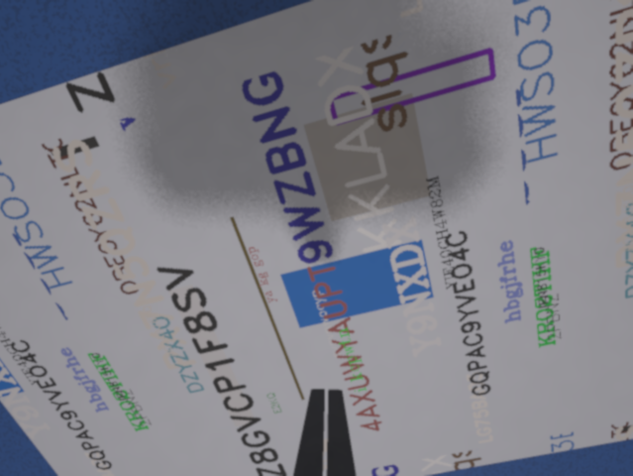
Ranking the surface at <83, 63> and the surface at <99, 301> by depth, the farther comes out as the surface at <99, 301>.
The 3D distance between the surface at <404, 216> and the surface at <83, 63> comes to twelve centimetres.
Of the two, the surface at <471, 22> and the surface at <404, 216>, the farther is the surface at <404, 216>.
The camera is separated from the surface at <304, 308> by seventeen centimetres.
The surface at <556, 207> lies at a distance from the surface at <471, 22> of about seven centimetres.
